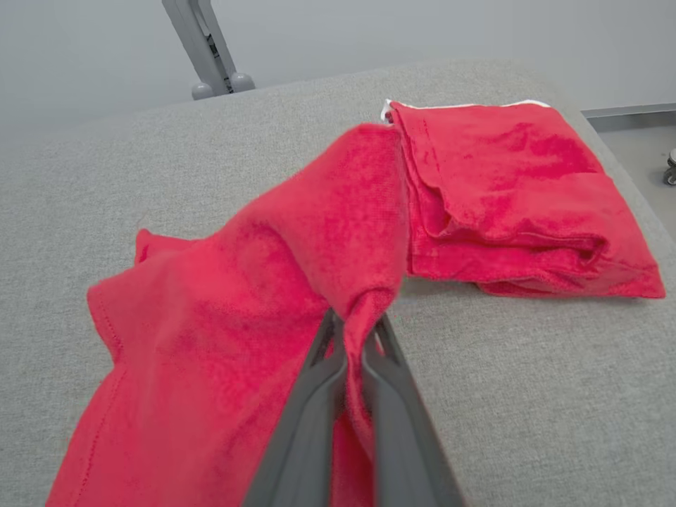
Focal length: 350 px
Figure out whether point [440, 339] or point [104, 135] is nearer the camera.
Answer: point [440, 339]
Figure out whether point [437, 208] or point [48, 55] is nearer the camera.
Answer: point [437, 208]
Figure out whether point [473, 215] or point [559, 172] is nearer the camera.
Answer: point [473, 215]
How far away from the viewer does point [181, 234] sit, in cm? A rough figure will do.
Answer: 26
